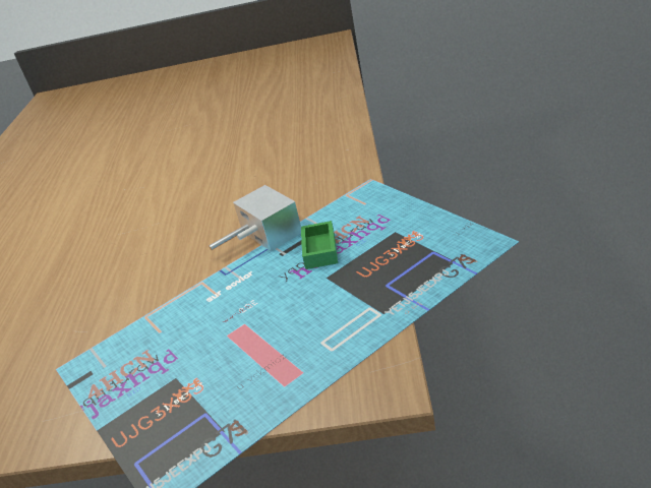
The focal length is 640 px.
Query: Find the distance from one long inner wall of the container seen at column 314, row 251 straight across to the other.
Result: 3.4 cm
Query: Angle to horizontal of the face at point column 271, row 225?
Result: 90°
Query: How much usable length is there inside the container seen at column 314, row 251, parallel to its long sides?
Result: 6.4 cm
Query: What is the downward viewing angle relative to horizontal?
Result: 35°
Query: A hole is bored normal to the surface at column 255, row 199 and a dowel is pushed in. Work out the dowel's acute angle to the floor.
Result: 90°
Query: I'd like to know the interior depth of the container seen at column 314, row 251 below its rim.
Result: 1.7 cm
